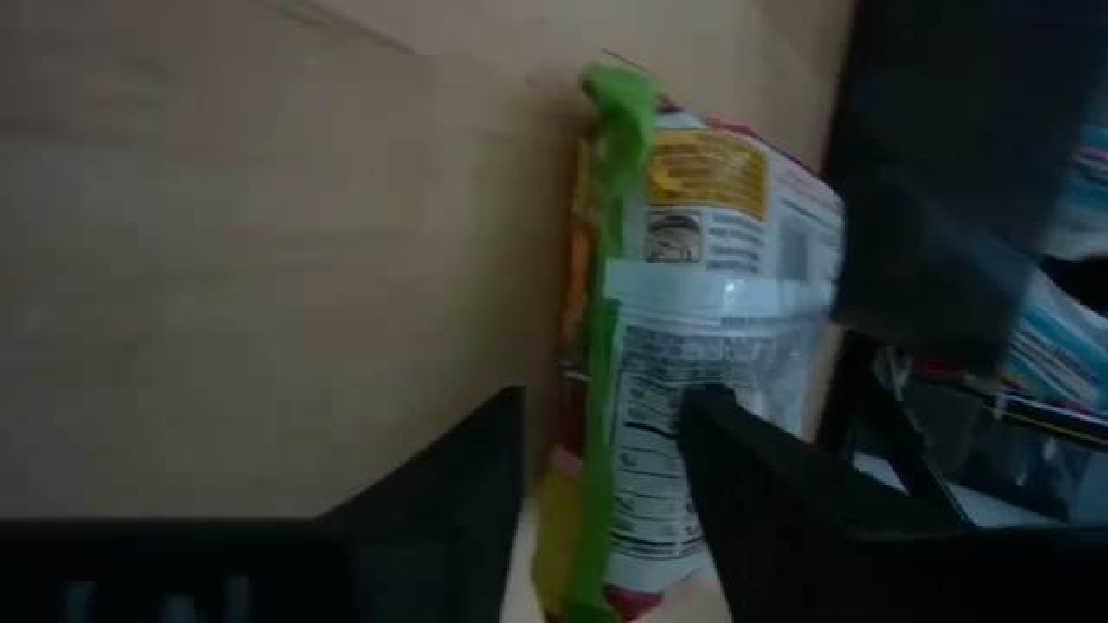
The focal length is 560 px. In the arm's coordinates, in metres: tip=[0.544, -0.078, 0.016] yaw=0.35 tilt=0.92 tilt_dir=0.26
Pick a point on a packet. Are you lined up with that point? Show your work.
Packet: at (705, 253)
Spot straight below the gripper: (593, 407)
Offset right in the image ≈ 0.011 m
Offset up in the image ≈ 0.032 m
Image right, in the arm's axes = (cos(yaw), sin(yaw)) = (cos(0.35), sin(0.35)) = (0.939, 0.343)
Image up, in the arm's axes = (-sin(yaw), cos(yaw)) = (-0.343, 0.939)
Move = offset right · image right + offset up · image up = 0.011 · (0.939, 0.343) + 0.032 · (-0.343, 0.939) = (-0.001, 0.034) m
Target = tip + move = (0.544, -0.078) + (-0.001, 0.034) = (0.543, -0.044) m
Distance to move = √((-0.001)² + 0.034²) = 0.034 m
Lined up (within 0.02 m)? 0.034 ≥ 0.02, so no
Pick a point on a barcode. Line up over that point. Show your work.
Barcode: at (793, 234)
Spot straight below the gripper: (593, 407)
Offset right in the image ≈ 0.044 m
Offset up in the image ≈ 0.028 m
Image right, in the arm's axes = (cos(yaw), sin(yaw)) = (cos(0.35), sin(0.35)) = (0.939, 0.343)
Image up, in the arm's axes = (-sin(yaw), cos(yaw)) = (-0.343, 0.939)
Move = offset right · image right + offset up · image up = 0.044 · (0.939, 0.343) + 0.028 · (-0.343, 0.939) = (0.032, 0.041) m
Target = tip + move = (0.544, -0.078) + (0.032, 0.041) = (0.576, -0.037) m
Distance to move = √(0.032² + 0.041²) = 0.052 m
Lined up before moving (within 0.02 m)? 0.052 ≥ 0.02, so no
